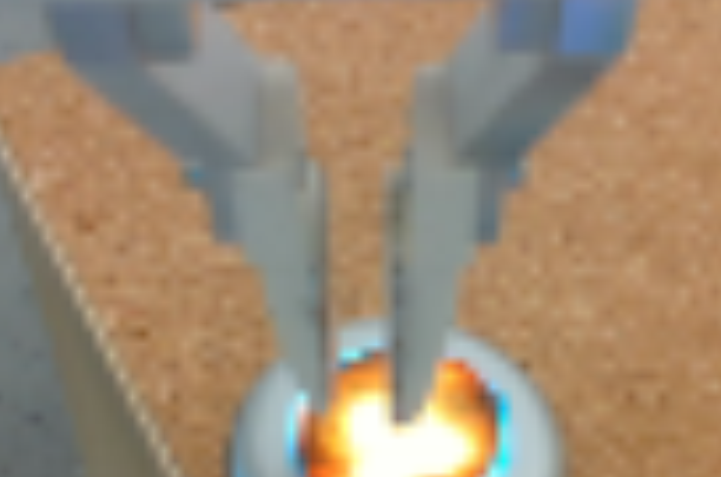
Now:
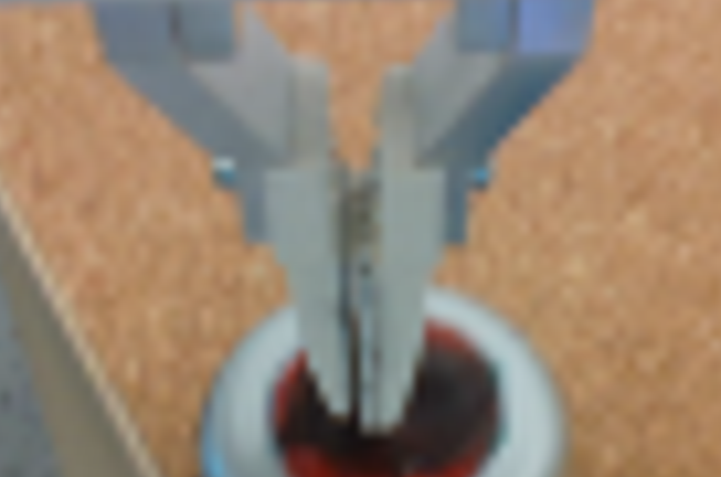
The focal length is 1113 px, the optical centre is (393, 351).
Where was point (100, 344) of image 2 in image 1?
[133, 367]
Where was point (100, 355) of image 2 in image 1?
[133, 374]
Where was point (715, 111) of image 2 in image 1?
[717, 162]
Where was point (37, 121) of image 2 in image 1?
[82, 161]
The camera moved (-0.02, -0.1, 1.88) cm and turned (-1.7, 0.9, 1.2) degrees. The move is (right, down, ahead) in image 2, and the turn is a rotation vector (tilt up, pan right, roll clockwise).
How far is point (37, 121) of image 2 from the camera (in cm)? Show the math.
In image 1: (82, 161)
Lens distortion: small
Without the rotation = (82, 161) rotated by (1.7, -0.9, -1.2) degrees = (57, 133)
Disparity in x = 57 - 37 = 20 px
Pixels from centre = 57 - 393 = -336 px
Depth = (focal length * move right - pixels from centre * move ahead) / disparity = (1113 * (-0.02) - (-336) * 1.88) / 20 = (-22.26 - (-631.68)) / 20 = 609.42 / 20 = 30.5 cm
